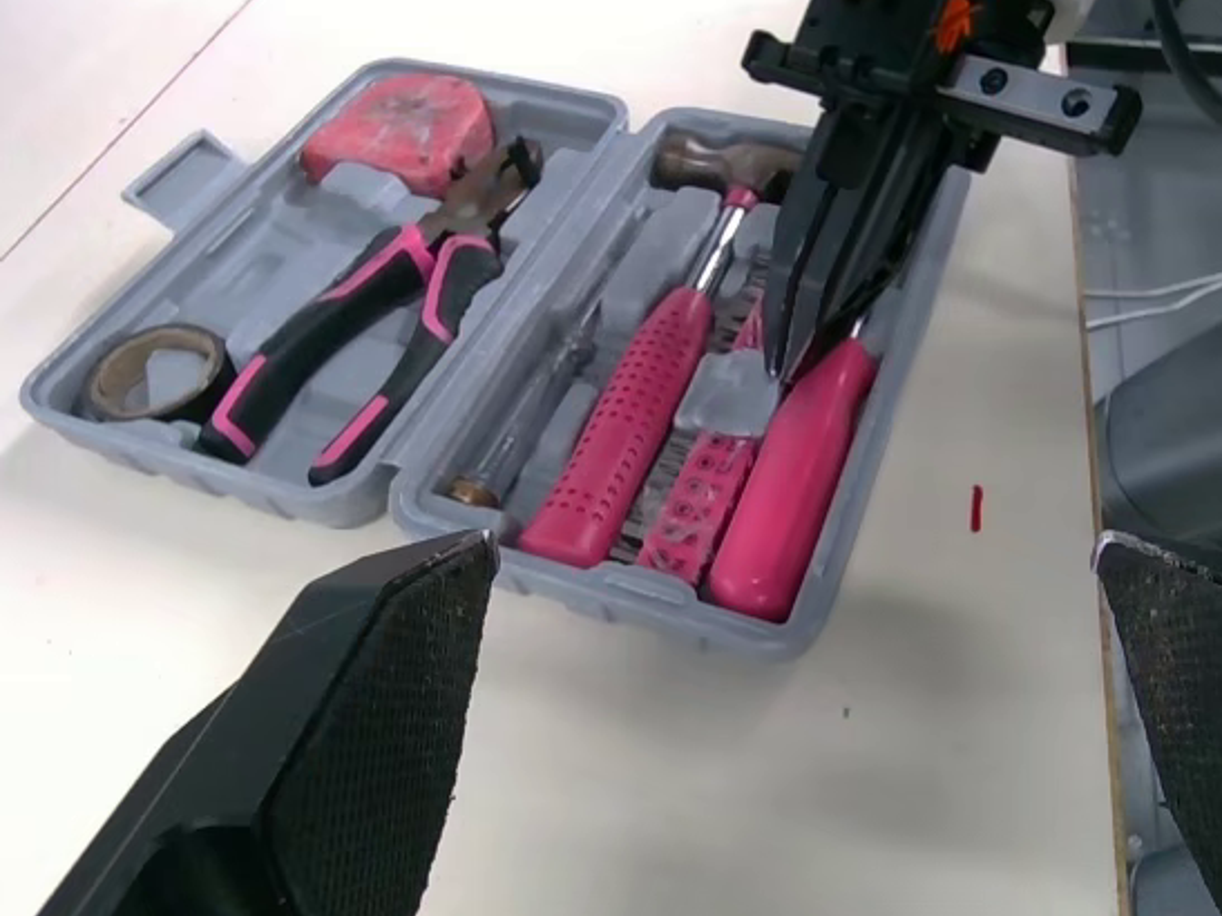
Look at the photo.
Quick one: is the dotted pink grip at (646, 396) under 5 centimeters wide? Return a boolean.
True
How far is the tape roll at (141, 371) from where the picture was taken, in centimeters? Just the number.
27.0
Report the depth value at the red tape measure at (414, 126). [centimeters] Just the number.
32.4
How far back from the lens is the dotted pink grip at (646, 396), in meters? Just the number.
0.249
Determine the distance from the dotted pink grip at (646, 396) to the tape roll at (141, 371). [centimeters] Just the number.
15.9
